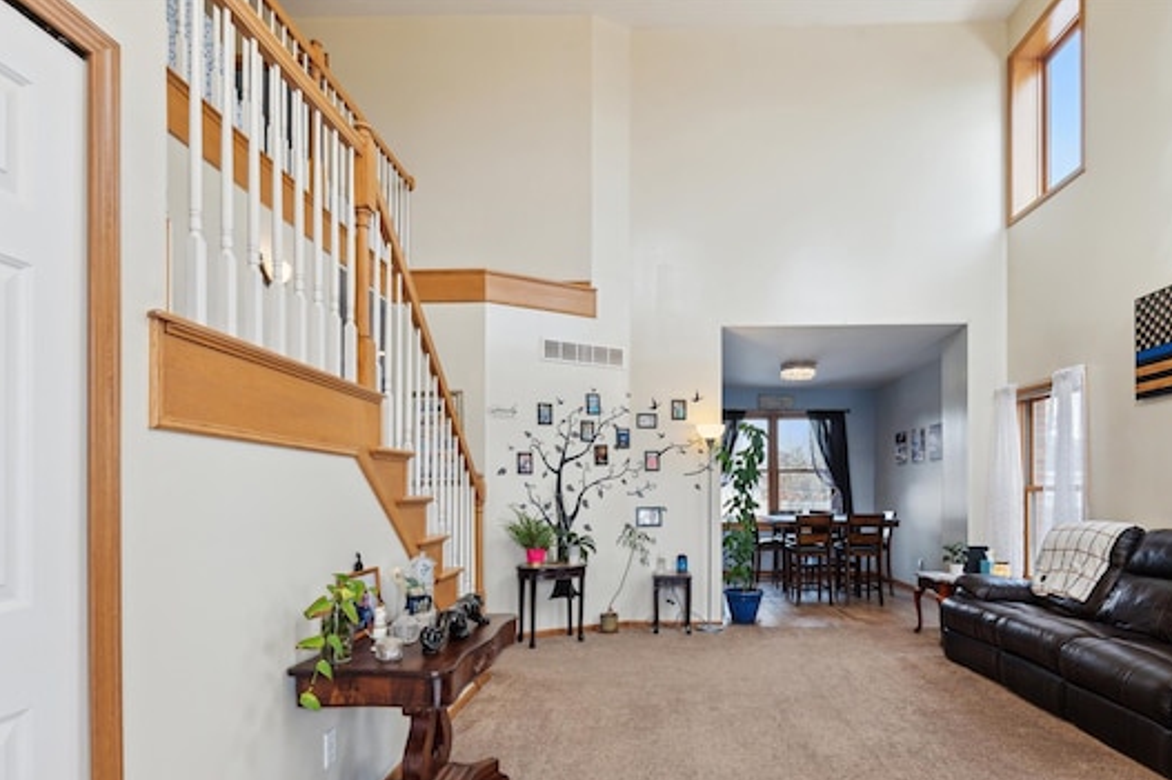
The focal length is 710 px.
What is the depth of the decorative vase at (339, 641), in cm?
211.7
